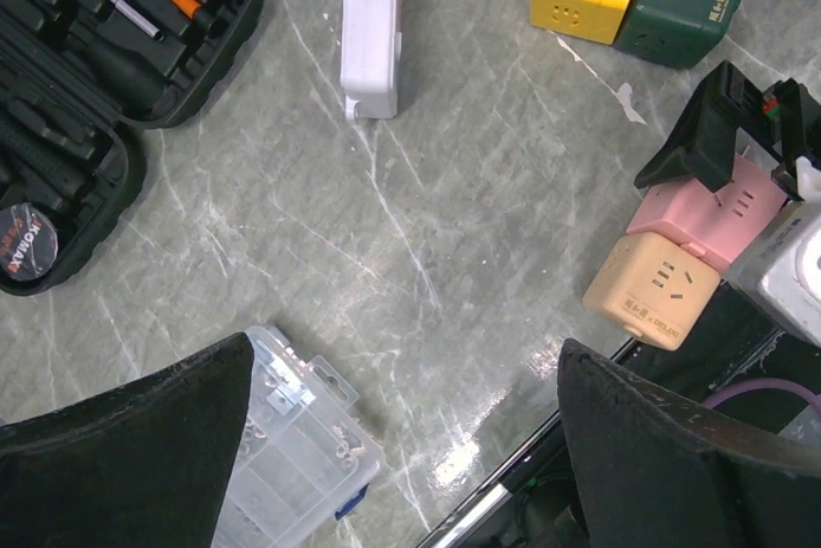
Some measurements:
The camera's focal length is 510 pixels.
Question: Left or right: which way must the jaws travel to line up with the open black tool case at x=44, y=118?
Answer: left

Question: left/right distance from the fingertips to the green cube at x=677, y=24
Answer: right 0.153 m

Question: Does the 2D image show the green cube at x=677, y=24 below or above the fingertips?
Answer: above

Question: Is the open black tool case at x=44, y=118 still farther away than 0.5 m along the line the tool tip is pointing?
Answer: no

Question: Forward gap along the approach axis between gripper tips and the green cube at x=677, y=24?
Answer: 0.231 m

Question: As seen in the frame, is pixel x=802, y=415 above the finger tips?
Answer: no

